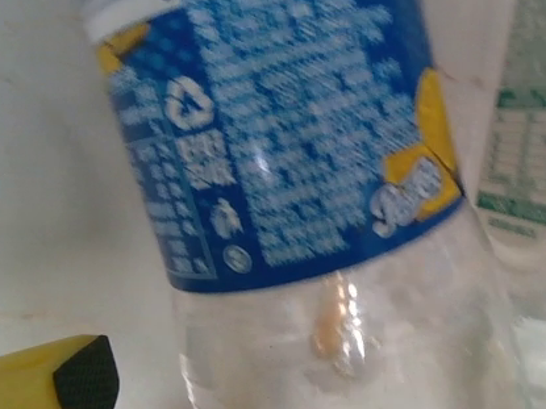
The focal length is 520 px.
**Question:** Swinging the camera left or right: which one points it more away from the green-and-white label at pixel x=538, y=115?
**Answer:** left

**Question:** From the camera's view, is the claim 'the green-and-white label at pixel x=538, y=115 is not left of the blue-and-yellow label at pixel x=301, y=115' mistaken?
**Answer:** no

